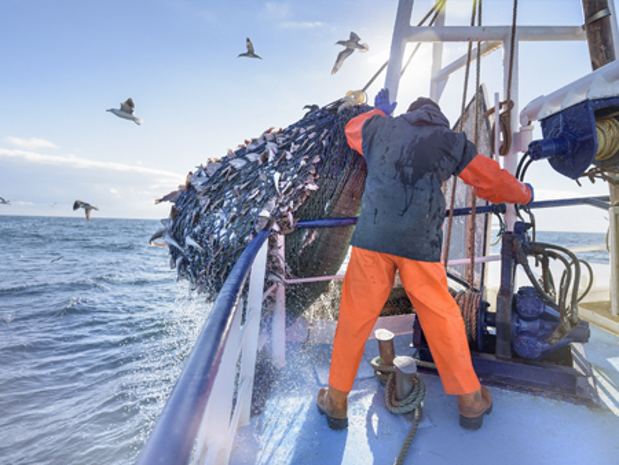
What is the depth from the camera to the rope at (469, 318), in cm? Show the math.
Edge pixels: (456, 291), (477, 350)
Actual span across the view ≈ 43.4 cm
Apparent span = √((477 - 456)² + (350 - 291)²) = 63 px
Focal length ≈ 340 px
Depth = focal length · actual span / apparent span = 340 · 43.4 / 63 = 234.2 cm
